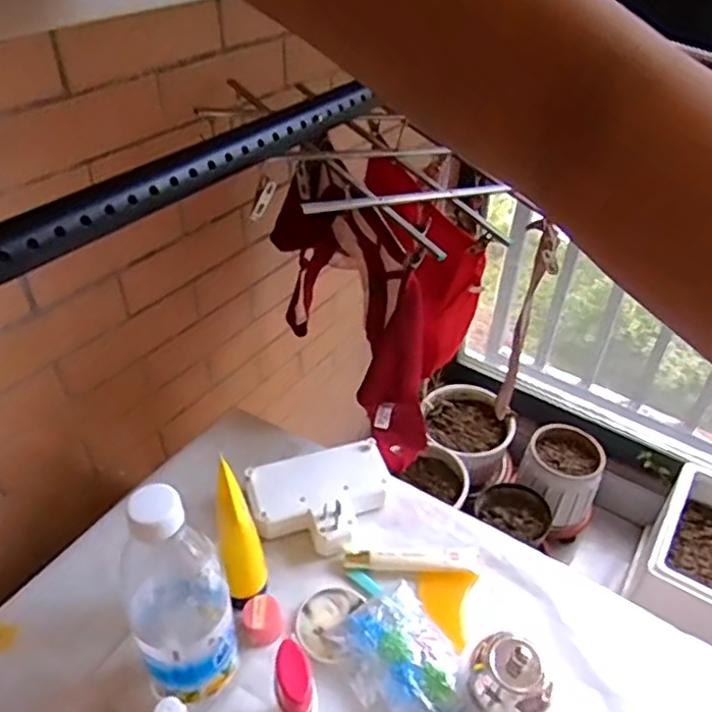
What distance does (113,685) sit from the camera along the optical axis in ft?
1.72

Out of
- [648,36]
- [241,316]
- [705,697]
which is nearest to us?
[648,36]

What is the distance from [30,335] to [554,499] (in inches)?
48.31

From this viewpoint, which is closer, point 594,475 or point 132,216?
point 132,216

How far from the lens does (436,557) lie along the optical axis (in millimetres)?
602

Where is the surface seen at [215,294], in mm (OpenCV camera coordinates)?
(-195, -86, 921)

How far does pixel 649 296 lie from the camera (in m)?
0.24

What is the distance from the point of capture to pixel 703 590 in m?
1.22

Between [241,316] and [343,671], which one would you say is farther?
[241,316]

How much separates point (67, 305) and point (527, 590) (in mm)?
566

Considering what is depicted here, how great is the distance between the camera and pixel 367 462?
66.8cm

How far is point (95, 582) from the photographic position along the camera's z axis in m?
0.58

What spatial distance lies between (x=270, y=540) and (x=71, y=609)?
0.17 m

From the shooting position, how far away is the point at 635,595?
47.37 inches

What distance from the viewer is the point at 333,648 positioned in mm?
541

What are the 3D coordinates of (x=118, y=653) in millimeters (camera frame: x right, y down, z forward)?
(-191, 242, 539)

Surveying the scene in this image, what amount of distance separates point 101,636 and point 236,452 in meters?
0.22

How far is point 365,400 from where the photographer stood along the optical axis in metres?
0.76

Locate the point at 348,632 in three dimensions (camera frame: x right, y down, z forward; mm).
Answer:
(-5, 228, 534)

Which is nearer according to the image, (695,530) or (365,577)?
(365,577)

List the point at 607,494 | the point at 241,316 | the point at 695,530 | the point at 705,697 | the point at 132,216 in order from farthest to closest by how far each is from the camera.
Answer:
1. the point at 607,494
2. the point at 695,530
3. the point at 241,316
4. the point at 705,697
5. the point at 132,216

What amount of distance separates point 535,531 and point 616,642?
952 millimetres

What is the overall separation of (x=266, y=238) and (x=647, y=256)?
0.73 metres
